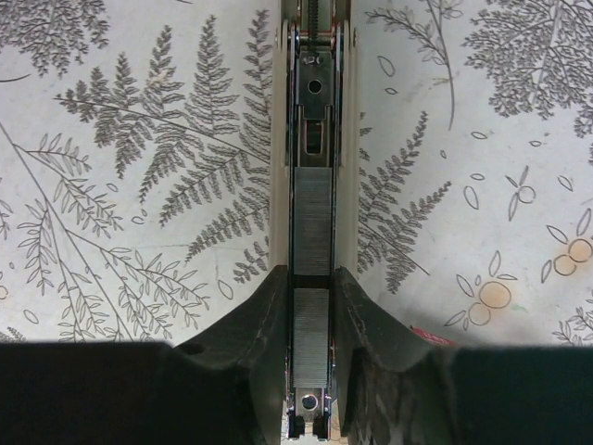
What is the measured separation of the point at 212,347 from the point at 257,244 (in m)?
0.090

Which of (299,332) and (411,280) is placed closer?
(299,332)

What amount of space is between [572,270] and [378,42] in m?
0.116

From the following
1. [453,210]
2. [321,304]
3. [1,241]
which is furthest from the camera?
[1,241]

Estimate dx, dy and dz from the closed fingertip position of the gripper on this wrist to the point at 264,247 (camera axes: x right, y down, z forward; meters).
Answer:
(-0.018, -0.010, 0.015)

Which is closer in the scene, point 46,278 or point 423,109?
point 423,109

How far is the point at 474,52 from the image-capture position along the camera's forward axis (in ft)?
0.472

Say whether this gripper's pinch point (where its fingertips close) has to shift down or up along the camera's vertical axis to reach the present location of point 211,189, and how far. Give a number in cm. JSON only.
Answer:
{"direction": "up", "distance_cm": 3.3}

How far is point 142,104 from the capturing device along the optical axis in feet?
0.525

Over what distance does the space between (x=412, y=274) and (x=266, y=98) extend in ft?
0.295

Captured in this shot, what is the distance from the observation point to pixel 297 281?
5.22 inches

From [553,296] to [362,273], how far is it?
7.7 centimetres

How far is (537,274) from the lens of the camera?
0.505 feet

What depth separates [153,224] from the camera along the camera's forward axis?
167 mm

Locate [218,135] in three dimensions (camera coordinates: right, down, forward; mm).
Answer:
(-30, -34, 159)

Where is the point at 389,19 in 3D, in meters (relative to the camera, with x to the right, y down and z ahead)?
(0.034, -0.074, 0.145)

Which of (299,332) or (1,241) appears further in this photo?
(1,241)

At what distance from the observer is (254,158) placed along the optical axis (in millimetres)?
159

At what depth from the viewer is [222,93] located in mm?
156

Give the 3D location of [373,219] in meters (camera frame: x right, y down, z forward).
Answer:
(0.031, -0.001, 0.157)

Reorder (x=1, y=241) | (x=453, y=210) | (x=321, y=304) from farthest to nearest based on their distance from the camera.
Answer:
(x=1, y=241)
(x=453, y=210)
(x=321, y=304)

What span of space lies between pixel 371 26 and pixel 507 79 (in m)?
0.054

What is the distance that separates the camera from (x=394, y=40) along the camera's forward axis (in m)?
0.146

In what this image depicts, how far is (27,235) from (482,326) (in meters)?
0.194

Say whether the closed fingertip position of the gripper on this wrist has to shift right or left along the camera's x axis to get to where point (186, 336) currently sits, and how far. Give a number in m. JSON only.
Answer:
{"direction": "left", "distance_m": 0.053}

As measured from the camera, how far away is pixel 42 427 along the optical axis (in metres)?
0.031

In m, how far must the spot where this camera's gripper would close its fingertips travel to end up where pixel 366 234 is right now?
0.029
